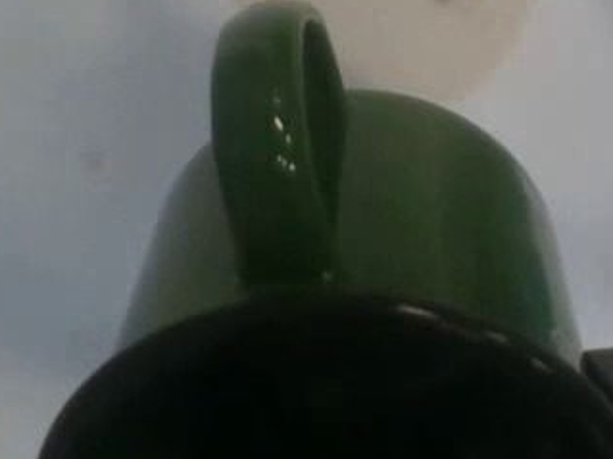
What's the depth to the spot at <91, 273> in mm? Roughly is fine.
337
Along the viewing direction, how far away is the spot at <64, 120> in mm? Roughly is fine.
323
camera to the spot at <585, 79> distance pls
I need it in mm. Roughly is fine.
295
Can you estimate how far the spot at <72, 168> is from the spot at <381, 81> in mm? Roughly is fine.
90
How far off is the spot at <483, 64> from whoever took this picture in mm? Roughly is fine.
298
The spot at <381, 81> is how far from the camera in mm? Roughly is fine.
303
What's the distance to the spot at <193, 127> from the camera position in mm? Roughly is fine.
317
